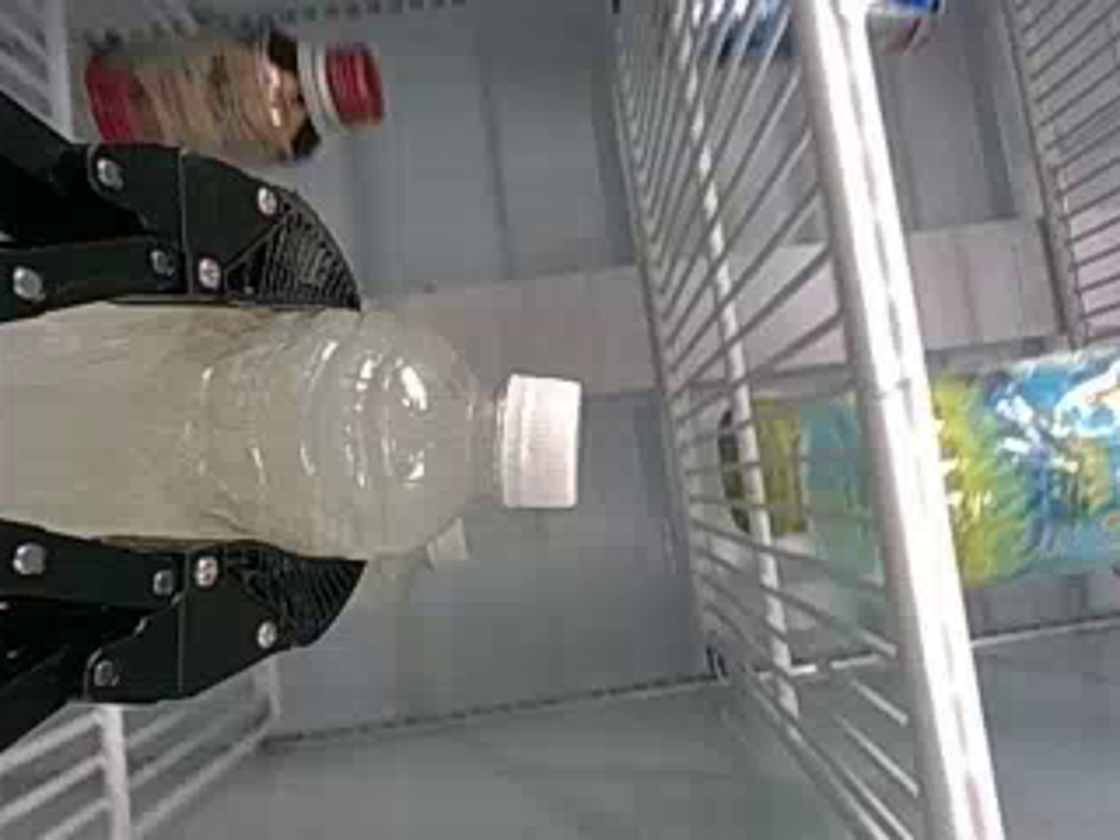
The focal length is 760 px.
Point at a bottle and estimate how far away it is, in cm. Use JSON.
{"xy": [306, 428], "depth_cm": 14.5}
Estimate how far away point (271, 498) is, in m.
0.145
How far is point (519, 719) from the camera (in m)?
0.450
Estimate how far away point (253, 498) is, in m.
0.145
